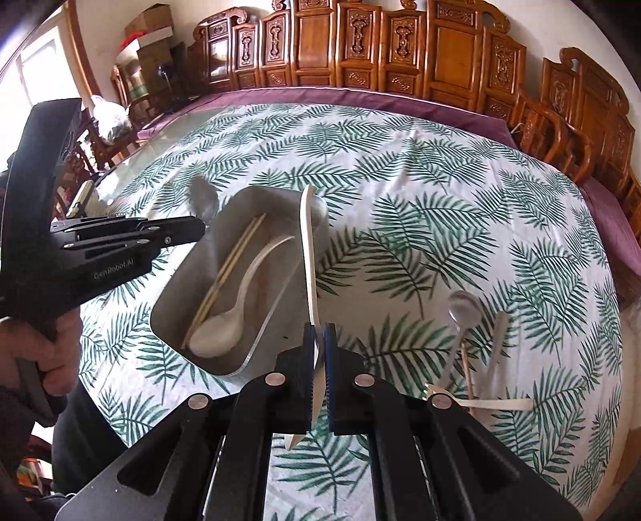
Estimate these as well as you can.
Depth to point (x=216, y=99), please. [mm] 1152 millimeters
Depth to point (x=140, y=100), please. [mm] 1019 millimeters
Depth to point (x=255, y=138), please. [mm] 481 millimeters
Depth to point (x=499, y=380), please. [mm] 184 millimeters
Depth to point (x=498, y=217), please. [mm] 300 millimeters
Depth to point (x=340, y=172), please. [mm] 376 millimeters
